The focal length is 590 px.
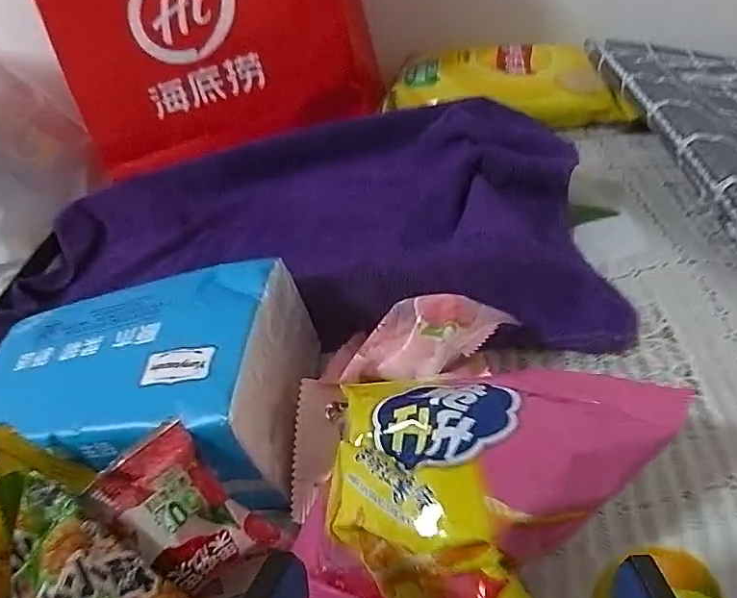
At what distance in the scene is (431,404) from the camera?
0.465ft

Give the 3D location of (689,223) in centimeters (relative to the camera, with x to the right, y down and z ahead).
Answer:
(16.9, -4.7, 28.5)

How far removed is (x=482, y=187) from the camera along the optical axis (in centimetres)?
28.4

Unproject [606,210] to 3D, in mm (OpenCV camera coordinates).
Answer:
(126, -52, 301)

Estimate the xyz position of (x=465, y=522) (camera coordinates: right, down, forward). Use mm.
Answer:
(20, 47, 116)

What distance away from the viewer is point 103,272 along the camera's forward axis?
1.321 ft

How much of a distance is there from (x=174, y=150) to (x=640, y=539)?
16.54 inches

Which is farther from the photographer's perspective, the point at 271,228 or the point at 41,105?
the point at 41,105

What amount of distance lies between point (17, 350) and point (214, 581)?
0.142 metres

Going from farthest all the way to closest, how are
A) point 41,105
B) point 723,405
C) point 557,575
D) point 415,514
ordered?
point 41,105 → point 723,405 → point 557,575 → point 415,514

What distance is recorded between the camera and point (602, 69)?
1.229ft

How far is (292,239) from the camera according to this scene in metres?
0.352

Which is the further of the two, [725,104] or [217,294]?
[725,104]

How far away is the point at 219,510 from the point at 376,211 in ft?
0.737

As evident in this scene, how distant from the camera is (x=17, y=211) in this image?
0.443m

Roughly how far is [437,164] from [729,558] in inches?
10.61

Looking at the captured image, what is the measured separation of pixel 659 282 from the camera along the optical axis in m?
0.246

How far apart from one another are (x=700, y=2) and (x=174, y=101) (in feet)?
1.501

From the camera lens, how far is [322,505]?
0.570ft

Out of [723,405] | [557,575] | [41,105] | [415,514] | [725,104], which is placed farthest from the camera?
[41,105]

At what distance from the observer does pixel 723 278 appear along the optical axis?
0.239 metres

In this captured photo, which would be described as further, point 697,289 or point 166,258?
point 166,258

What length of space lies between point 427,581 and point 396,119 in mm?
337
